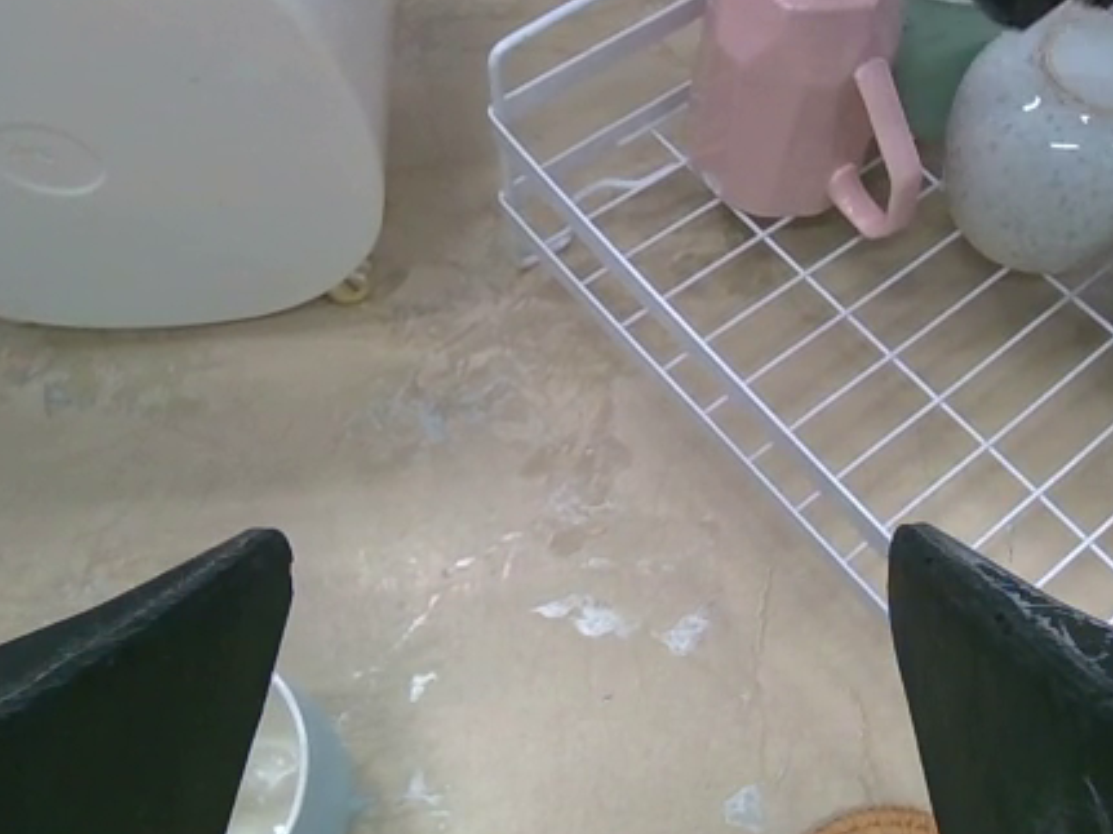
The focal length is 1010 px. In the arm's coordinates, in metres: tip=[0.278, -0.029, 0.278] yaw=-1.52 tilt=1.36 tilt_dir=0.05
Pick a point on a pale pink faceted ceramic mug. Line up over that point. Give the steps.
Pale pink faceted ceramic mug: pixel (794, 81)
Going straight down, the gripper lands at: (609, 804)
Error right in the image ≈ 0.070 m
Error up in the image ≈ 0.241 m
Image right, in the arm's axes = (cos(yaw), sin(yaw)) = (cos(-1.52), sin(-1.52)) = (0.051, -0.999)
Image up, in the arm's axes = (-sin(yaw), cos(yaw)) = (0.999, 0.051)
Move = error right × image right + error up × image up = 0.070 × (0.051, -0.999) + 0.241 × (0.999, 0.051) = (0.244, -0.058) m
Target = tip + move = (0.278, -0.029) + (0.244, -0.058) = (0.522, -0.087) m
Length of the move = √(0.244² + (-0.058)²) = 0.251 m
Lined up to begin with (within 0.02 m)? 0.251 ≥ 0.02, so no
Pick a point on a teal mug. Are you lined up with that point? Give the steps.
Teal mug: pixel (949, 29)
Going straight down, the gripper lands at: (609, 804)
Error right in the image ≈ 0.147 m
Error up in the image ≈ 0.299 m
Image right, in the arm's axes = (cos(yaw), sin(yaw)) = (cos(-1.52), sin(-1.52)) = (0.051, -0.999)
Image up, in the arm's axes = (-sin(yaw), cos(yaw)) = (0.999, 0.051)
Move = error right × image right + error up × image up = 0.147 × (0.051, -0.999) + 0.299 × (0.999, 0.051) = (0.306, -0.132) m
Target = tip + move = (0.278, -0.029) + (0.306, -0.132) = (0.584, -0.161) m
Length of the move = √(0.306² + (-0.132)²) = 0.333 m
Lined up (within 0.02 m)? 0.333 ≥ 0.02, so no
